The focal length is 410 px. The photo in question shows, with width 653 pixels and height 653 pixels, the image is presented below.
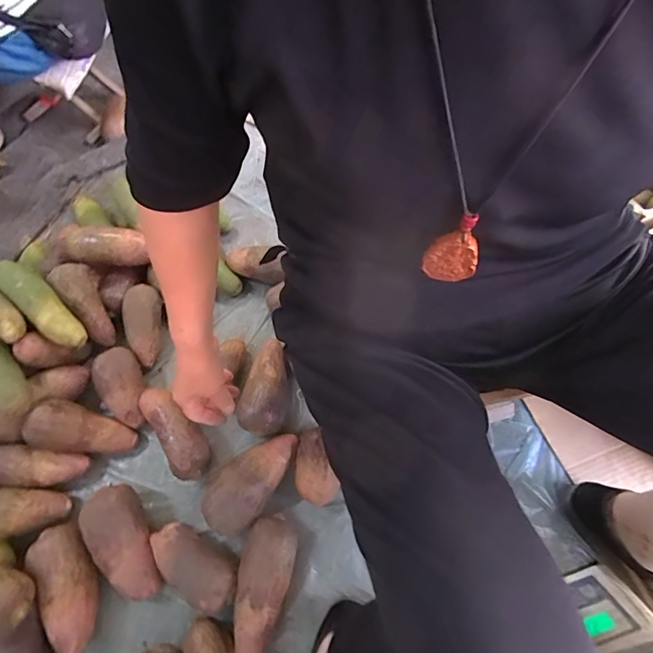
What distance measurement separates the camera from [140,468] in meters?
0.713

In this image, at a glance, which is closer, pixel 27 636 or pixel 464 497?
pixel 464 497

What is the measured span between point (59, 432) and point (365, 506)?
1.817ft

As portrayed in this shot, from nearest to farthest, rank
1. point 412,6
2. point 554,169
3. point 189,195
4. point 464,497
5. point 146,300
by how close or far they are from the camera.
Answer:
point 412,6
point 554,169
point 464,497
point 189,195
point 146,300

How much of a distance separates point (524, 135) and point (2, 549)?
845 millimetres

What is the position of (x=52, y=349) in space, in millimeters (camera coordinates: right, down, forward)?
(-468, 39, 703)

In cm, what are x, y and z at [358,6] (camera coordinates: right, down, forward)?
(1.3, -13.2, 17.0)

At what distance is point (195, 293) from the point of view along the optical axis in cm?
44.1

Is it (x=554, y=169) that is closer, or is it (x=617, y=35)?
(x=617, y=35)

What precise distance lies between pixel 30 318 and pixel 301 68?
69.1 cm

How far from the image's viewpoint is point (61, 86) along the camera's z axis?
0.974m

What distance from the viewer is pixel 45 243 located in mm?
954

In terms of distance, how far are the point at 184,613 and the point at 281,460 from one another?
10.06 inches

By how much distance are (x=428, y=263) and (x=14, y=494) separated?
2.355 ft

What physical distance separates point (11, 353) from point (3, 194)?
58.8 cm

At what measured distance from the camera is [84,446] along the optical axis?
0.674m

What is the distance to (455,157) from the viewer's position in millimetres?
213

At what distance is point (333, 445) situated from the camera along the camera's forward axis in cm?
36.1

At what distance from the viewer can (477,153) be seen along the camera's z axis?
8.27 inches

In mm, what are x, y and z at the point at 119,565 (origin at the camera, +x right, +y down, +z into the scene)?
(-292, 338, 580)

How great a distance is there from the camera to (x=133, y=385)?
71.2cm

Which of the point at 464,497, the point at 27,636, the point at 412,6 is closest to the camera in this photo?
the point at 412,6

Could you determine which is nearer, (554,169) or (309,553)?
(554,169)
